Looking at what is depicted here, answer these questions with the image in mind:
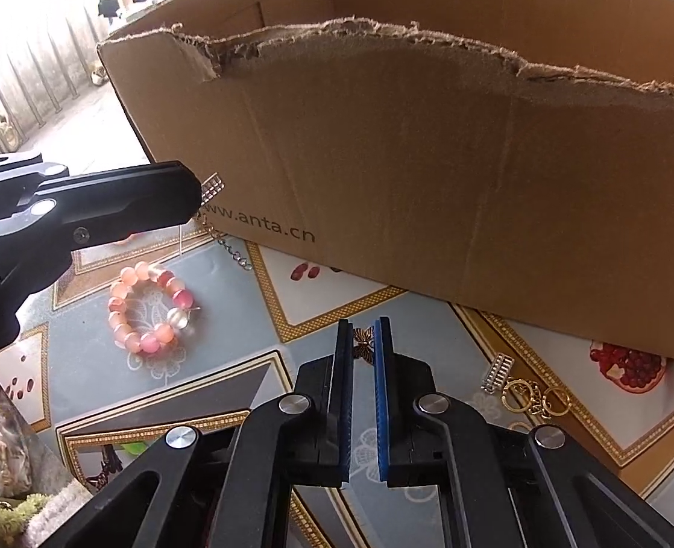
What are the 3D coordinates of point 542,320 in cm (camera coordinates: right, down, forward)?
(8.1, 2.0, 13.1)

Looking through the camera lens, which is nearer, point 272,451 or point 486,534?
point 486,534

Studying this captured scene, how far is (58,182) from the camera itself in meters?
0.086

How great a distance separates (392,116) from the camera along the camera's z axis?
86 mm

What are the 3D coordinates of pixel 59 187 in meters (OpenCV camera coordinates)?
(-0.081, -0.022, 0.083)

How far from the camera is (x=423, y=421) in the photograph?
7.6 cm

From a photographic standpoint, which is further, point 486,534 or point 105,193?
point 105,193

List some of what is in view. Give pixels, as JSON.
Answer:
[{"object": "small metal butterfly charm", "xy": [363, 345]}]

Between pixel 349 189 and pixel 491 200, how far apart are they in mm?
45

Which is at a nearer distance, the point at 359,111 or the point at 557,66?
the point at 359,111

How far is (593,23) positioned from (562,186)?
0.728 feet

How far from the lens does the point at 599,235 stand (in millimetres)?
87

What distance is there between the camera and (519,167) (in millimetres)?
83

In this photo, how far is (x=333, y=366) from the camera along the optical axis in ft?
0.321

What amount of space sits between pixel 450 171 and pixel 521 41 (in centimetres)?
22.0

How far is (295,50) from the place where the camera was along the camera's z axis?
79 mm

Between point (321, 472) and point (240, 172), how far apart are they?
10.5 cm

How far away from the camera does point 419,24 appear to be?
0.791 feet
